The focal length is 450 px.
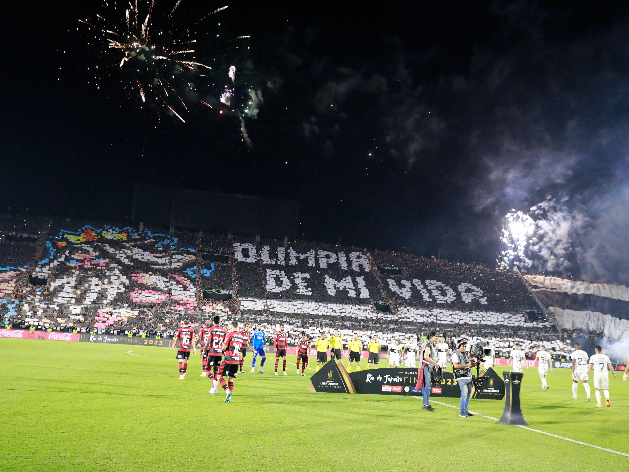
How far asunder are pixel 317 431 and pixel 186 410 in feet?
10.7

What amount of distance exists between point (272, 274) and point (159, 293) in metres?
15.2

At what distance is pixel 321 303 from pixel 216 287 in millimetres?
13203

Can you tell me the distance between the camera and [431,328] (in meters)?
52.5

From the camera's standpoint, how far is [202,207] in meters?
65.8

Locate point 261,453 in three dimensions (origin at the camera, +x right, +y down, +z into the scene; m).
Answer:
(-0.79, 3.26, 6.79)

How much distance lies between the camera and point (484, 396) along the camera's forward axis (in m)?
16.0

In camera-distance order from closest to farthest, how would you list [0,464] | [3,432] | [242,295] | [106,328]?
[0,464] < [3,432] < [106,328] < [242,295]

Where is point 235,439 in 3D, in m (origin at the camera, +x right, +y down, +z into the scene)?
(-1.33, 3.43, 7.67)

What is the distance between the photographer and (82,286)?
49873 mm

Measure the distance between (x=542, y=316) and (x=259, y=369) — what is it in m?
48.9

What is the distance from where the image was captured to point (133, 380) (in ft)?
50.9

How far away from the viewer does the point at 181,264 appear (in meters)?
59.6

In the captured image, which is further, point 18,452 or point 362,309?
point 362,309

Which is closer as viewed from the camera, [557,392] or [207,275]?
[557,392]

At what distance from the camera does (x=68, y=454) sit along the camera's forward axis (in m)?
6.14

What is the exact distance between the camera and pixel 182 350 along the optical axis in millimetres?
17171

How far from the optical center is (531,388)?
22.5 metres

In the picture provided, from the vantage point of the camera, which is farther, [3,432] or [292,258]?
[292,258]

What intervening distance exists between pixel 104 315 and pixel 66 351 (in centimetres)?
1982

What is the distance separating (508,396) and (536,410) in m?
4.03

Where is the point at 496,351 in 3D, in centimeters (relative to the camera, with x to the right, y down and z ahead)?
(1896, 1204, 4743)

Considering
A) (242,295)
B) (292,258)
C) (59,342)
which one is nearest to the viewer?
(59,342)
